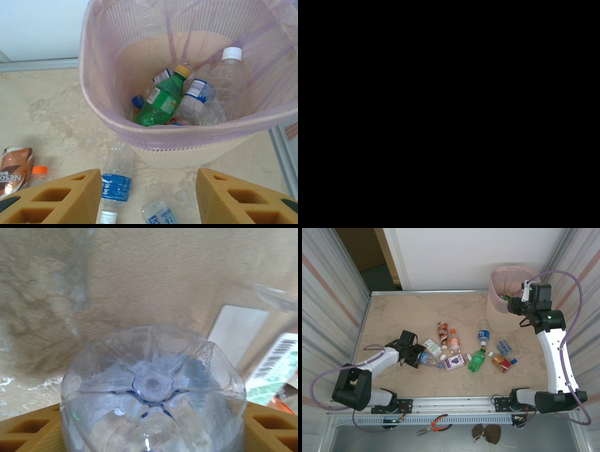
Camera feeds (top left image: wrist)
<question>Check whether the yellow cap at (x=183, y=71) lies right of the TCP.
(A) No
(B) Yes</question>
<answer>B</answer>
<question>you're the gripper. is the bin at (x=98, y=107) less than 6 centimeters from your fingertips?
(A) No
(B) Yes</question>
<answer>A</answer>
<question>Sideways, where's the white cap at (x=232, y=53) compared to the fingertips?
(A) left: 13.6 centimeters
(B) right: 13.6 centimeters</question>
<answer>B</answer>
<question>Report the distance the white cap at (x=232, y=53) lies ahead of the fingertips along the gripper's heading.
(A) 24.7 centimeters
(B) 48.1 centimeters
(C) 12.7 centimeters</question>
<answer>A</answer>
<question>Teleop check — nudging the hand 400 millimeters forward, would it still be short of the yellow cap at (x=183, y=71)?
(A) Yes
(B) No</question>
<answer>B</answer>
